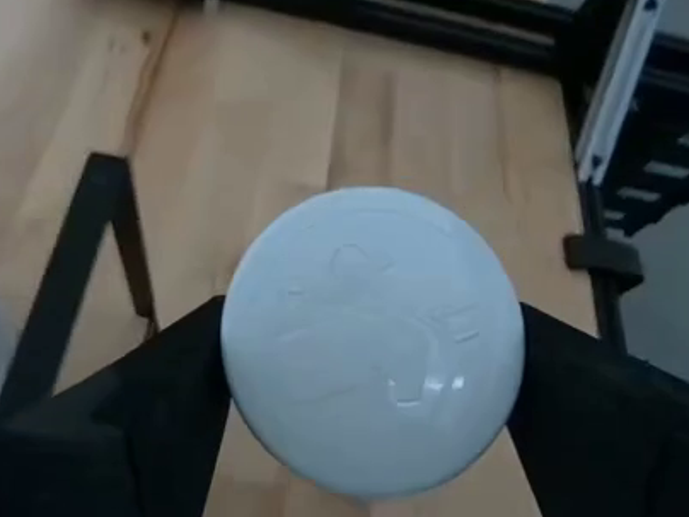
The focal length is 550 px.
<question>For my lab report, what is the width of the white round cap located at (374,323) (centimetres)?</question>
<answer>4.8 cm</answer>
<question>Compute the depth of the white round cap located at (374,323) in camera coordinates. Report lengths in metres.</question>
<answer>0.087 m</answer>
